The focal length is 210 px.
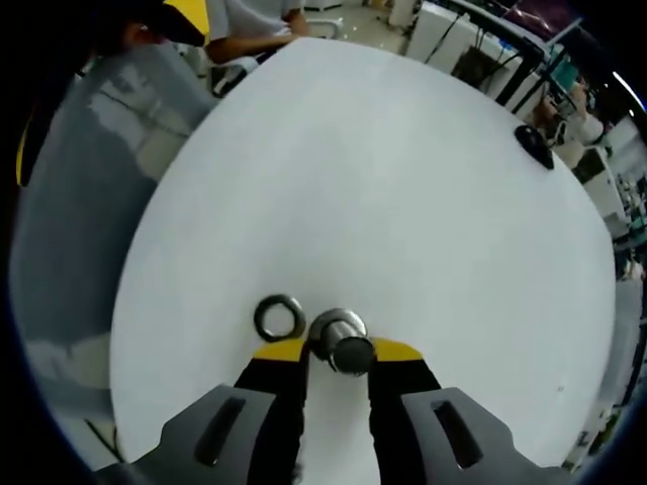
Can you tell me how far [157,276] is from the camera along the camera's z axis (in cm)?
13.4

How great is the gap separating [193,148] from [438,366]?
0.298 metres

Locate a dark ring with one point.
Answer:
(280,316)

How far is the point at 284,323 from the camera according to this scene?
134 millimetres

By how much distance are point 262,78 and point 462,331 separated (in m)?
0.357

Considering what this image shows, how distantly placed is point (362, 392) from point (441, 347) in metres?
0.068

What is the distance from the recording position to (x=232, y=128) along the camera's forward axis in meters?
0.178

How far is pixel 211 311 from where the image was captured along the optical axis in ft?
0.432

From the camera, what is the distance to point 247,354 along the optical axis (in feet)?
0.414

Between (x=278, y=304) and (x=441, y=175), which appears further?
(x=441, y=175)

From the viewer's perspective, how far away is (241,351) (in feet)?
0.414

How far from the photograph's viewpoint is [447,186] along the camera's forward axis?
175 mm

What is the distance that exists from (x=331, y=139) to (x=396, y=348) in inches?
6.79

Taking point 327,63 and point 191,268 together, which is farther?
point 327,63

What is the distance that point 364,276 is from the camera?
147mm

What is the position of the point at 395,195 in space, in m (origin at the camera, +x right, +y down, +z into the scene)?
(0.052, -0.041, 0.166)

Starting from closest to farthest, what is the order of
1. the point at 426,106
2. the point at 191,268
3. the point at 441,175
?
the point at 191,268
the point at 441,175
the point at 426,106

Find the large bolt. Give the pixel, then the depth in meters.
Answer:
(344, 343), 0.074 meters

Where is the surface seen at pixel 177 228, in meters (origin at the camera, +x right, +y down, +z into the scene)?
(-0.131, -0.015, 0.146)
